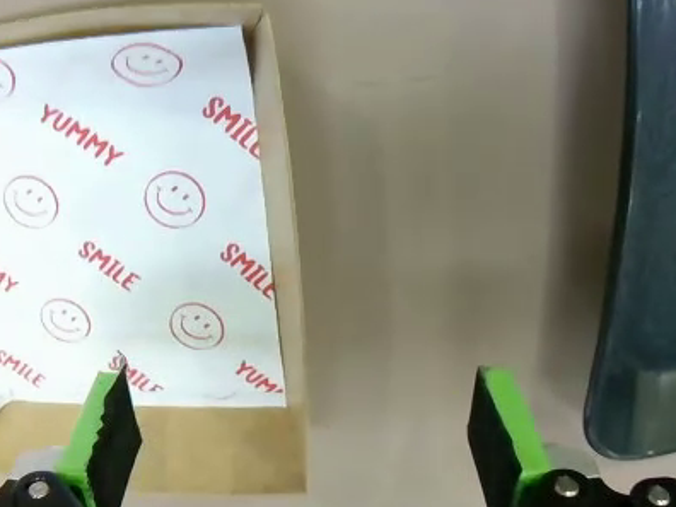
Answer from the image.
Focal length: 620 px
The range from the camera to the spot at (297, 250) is 7.3 in.
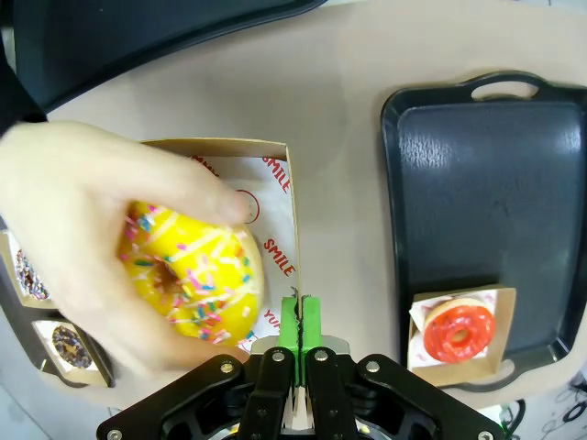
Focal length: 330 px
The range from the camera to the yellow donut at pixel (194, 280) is 6.4 in.
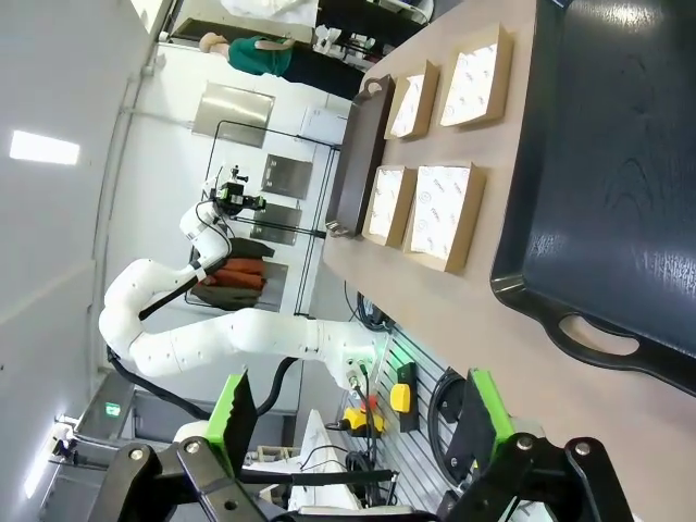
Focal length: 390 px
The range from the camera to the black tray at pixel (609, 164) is 11.3 in.
